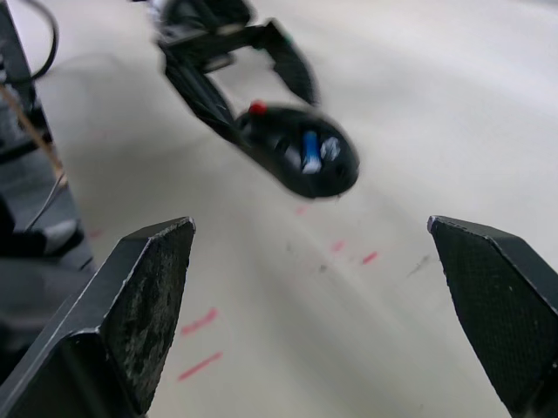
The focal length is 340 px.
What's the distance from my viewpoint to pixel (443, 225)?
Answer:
9.5 cm.
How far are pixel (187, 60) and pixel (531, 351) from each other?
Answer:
21.6 cm.
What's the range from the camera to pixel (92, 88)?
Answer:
33.4 cm.
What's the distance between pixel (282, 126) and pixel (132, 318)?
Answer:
19.2 cm.
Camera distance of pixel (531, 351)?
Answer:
6.2 cm.
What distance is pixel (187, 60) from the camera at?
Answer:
21.2 cm.
